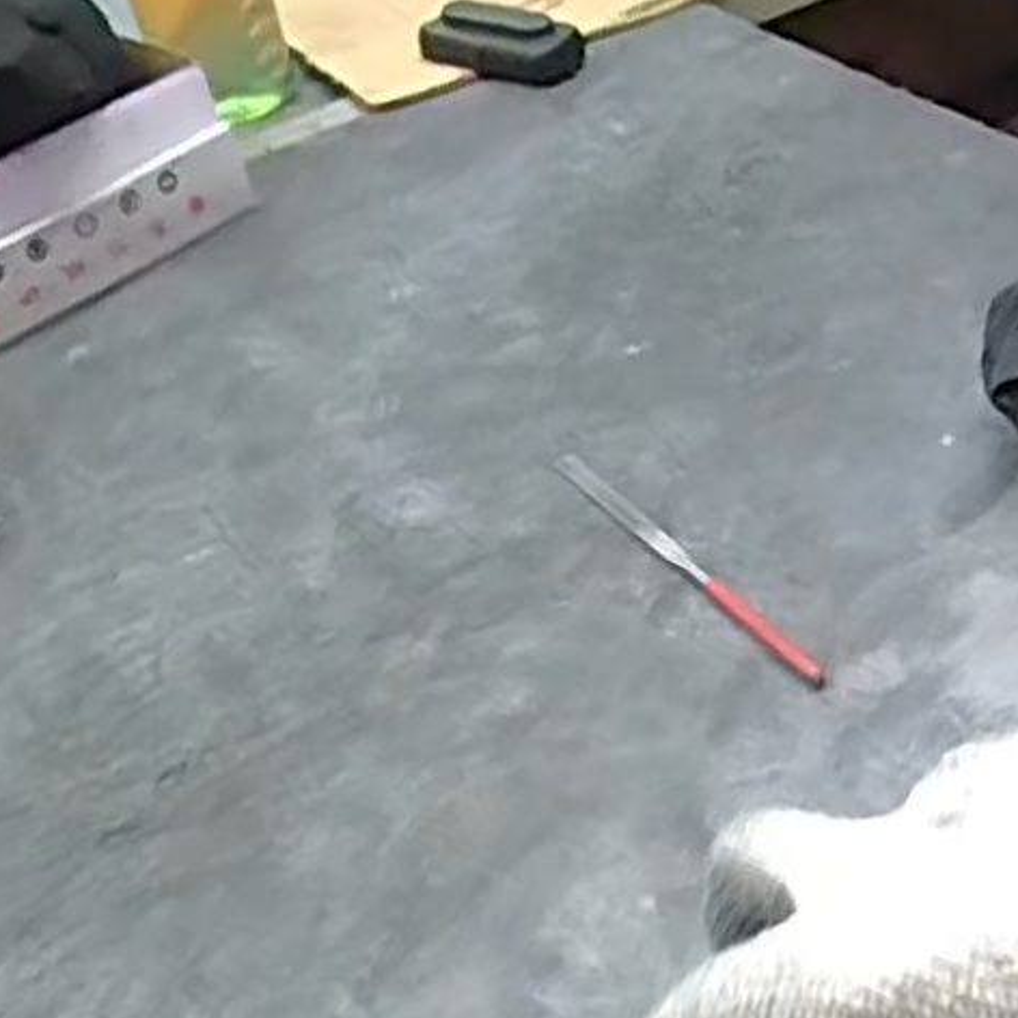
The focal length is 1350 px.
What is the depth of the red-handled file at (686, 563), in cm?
55.0
